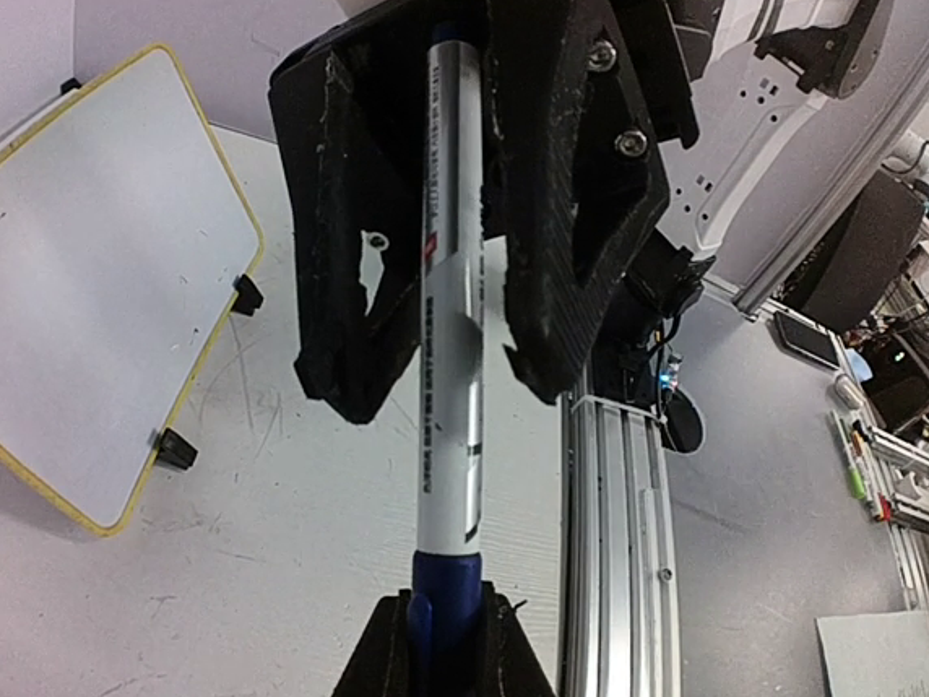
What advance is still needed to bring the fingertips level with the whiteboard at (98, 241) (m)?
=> Roughly 0.227m ahead of the tips.
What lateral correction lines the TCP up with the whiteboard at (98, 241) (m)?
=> Just about 0.218m left.
